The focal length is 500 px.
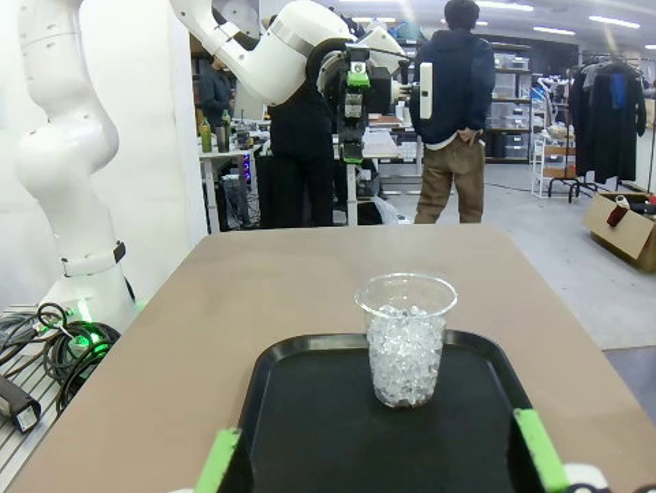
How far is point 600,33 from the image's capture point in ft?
17.590

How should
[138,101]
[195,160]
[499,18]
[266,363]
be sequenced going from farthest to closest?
[499,18] → [195,160] → [138,101] → [266,363]

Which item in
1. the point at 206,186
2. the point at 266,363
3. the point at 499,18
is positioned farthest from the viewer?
the point at 499,18

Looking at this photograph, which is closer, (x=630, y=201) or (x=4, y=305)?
(x=4, y=305)

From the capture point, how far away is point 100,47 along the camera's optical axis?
164.8 cm

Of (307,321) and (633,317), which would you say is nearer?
(307,321)

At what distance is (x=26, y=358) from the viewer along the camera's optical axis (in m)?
0.736

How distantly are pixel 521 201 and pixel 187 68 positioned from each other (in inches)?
131.51

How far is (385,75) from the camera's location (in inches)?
24.68

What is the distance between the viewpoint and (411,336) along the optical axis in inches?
15.22

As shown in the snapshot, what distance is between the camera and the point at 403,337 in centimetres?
38.7

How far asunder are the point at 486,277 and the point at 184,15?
0.604m

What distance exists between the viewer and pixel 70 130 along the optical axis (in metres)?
0.701

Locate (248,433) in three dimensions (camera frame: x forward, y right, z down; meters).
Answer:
(0.398, -0.068, 0.158)

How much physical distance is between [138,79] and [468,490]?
5.865 ft

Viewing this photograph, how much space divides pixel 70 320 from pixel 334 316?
0.473 metres

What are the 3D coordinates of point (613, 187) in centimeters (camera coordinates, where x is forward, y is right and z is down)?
(394.1, 254.2, -55.4)

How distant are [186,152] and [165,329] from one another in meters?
1.398

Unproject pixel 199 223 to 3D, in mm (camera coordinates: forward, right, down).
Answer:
(2056, -541, -101)

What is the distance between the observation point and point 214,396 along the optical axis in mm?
462

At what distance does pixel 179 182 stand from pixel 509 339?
62.07 inches

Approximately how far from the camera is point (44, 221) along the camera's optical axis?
194.8 centimetres

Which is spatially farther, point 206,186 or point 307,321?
point 206,186
